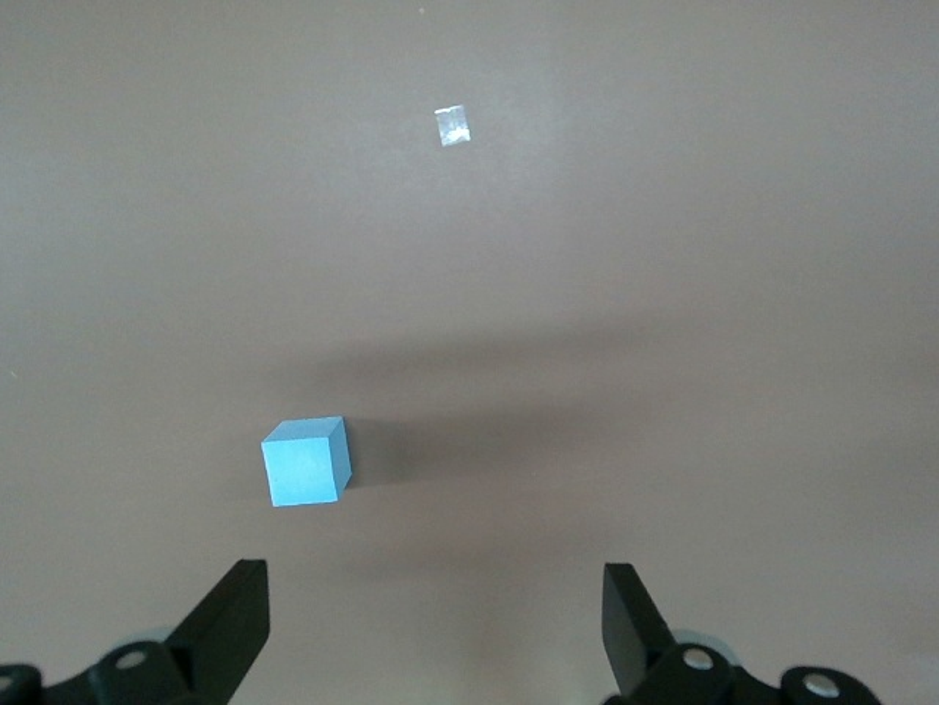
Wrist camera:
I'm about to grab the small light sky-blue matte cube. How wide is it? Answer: 7.3 cm.
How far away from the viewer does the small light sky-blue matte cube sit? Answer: 49.6 cm.
